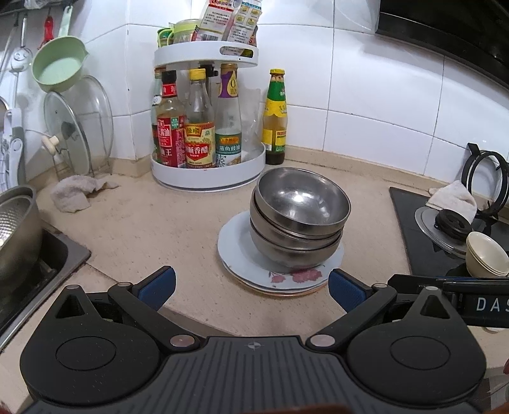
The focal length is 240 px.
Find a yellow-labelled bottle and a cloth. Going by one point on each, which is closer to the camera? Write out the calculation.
Yellow-labelled bottle: at (274, 115), depth ~ 57.3 cm
Cloth: at (69, 193), depth ~ 43.0 cm
Comparison: 43.0 < 57.3
Closer: cloth
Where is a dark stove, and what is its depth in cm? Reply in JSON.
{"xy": [60, 256], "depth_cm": 29.9}
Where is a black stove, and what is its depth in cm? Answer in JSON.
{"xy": [428, 260], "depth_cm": 32.4}
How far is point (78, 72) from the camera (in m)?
0.396
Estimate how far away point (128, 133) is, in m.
0.532
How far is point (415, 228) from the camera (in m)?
0.404
